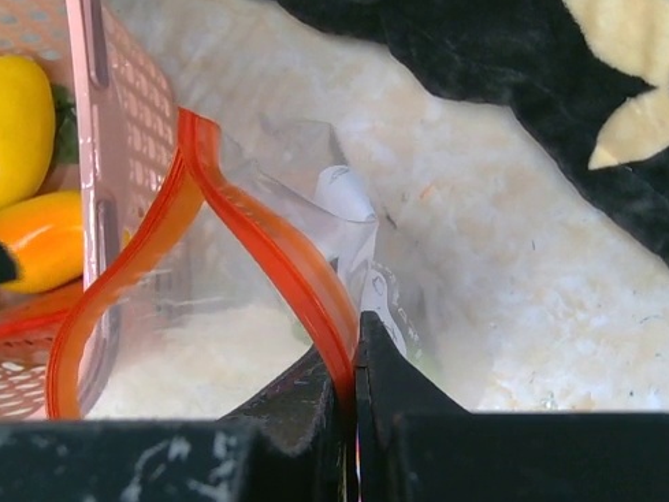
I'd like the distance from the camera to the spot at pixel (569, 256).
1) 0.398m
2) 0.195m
1
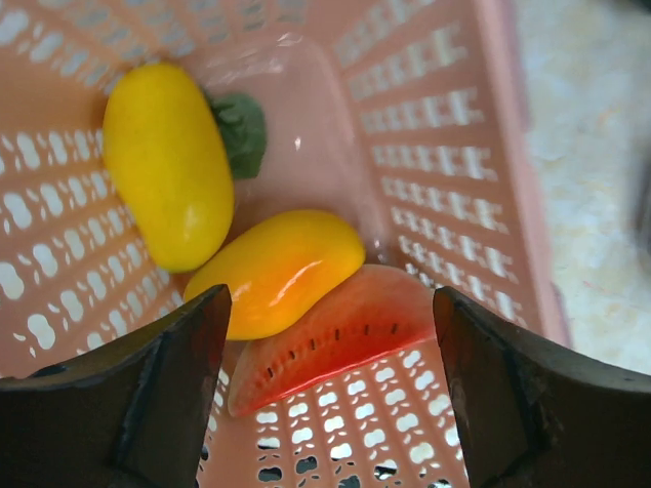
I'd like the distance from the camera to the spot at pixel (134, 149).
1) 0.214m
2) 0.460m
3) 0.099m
1
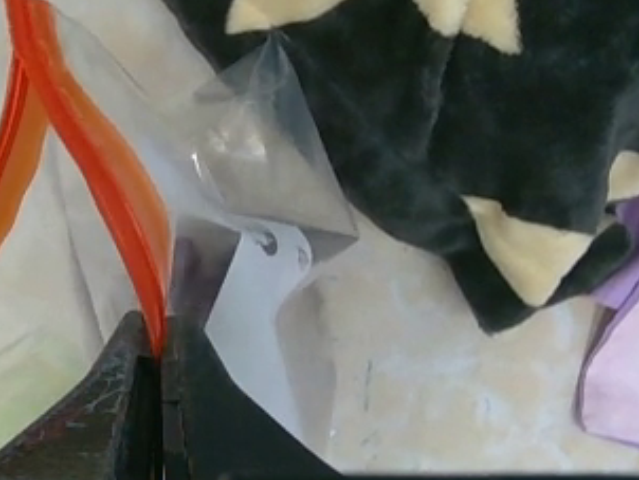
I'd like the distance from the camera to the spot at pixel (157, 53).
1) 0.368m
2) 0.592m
1
